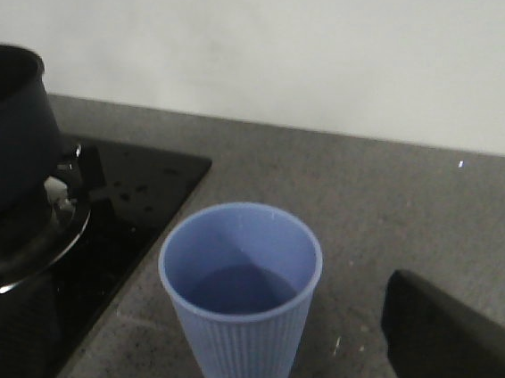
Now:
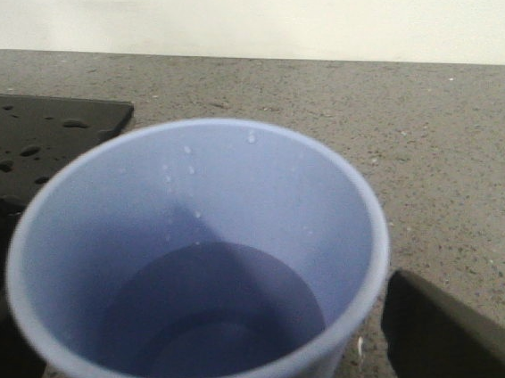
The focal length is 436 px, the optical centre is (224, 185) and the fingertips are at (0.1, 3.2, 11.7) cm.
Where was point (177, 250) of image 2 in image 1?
[230, 265]
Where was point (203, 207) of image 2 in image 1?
[245, 246]
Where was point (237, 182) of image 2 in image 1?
[264, 238]
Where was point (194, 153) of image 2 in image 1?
[241, 224]
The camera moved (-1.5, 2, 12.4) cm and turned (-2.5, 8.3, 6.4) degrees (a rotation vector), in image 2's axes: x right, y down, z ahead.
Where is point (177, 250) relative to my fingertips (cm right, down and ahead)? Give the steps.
Match in image 1: (230, 265)
Lens distortion: small
Without the rotation = (230, 265) rotated by (2.5, -8.3, -6.4) degrees = (175, 248)
Parallax in x = 175 - 177 = -2 px, too small to triangulate
Estimated depth ≈ 14.8 cm
Right of the camera = (x - centre x) · depth / focal length = (177 - 224) · 14.8 / 436 = -1.6 cm
Down from the camera = (y - centre y) · depth / focal length = (250 - 185) · 14.8 / 436 = 2.2 cm
Offset = (right, down, depth) - fingertips = (-1.6, 2.2, 14.8) - (0.1, 3.2, 11.7) = (-1.7, -1.0, 3.1) cm
Is that point where the fingertips would close? no
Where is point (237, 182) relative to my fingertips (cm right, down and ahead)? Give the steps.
Match in image 1: (264, 238)
Lens distortion: small
Without the rotation = (264, 238) rotated by (2.5, -8.3, -6.4) degrees = (205, 217)
Parallax in y = 217 - 182 = 35 px
Pixels from centre = 217 - 185 = 32 px
Depth = (focal length · move down - pixels from centre · move ahead) / parallax = (436 · 2 - 32 · 12.4) / 35 = (872 - 396.8) / 35 = 475.2 / 35 = 13.6 cm
Right of the camera = (x - centre x) · depth / focal length = (237 - 224) · 13.6 / 436 = 0.4 cm
Down from the camera = (y - centre y) · depth / focal length = (182 - 185) · 13.6 / 436 = -0.1 cm
Offset = (right, down, depth) - fingertips = (0.4, -0.1, 13.6) - (0.1, 3.2, 11.7) = (0.3, -3.3, 1.9) cm
Is that point where the fingertips would close? no
